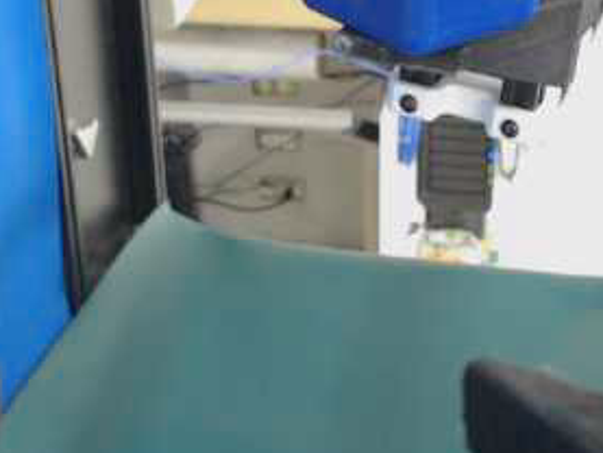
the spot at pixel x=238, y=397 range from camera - 82.5 centimeters
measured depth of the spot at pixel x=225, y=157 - 373.0 centimeters
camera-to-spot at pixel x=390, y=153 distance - 269.2 centimeters
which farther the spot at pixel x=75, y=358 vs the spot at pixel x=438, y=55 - the spot at pixel x=75, y=358
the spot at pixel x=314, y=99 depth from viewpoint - 307.4 centimeters
